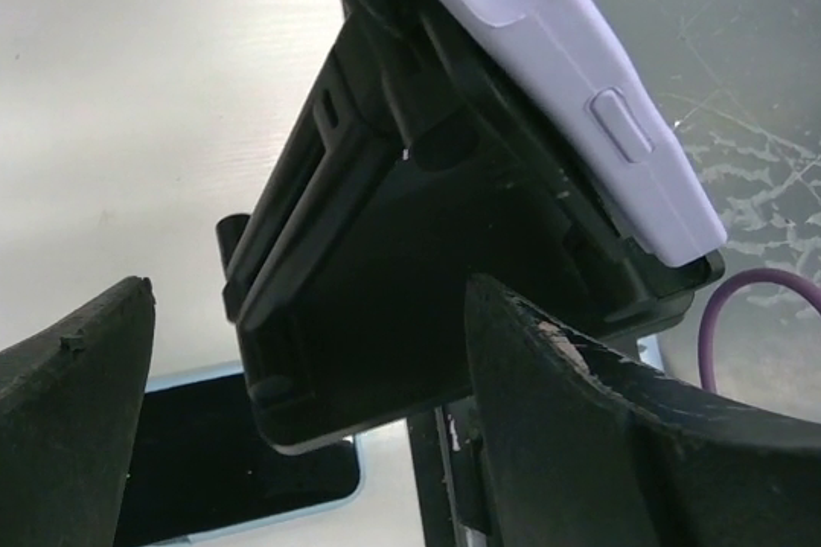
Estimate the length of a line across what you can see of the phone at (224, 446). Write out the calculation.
Physical size ~ 7.6 cm
Endpoints: (208, 371), (243, 529)
Size in pixels = sqrt((243 - 208)**2 + (529 - 371)**2) = 162 px
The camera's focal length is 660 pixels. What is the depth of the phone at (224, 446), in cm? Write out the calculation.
Depth = focal length * physical size / size in pixels = 660 * 7.6 / 162 = 31.0 cm
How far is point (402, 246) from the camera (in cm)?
18.0
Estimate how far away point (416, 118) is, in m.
0.097
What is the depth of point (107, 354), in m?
0.112
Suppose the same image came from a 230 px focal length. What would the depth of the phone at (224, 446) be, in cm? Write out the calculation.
Depth = focal length * physical size / size in pixels = 230 * 7.6 / 162 = 10.8 cm
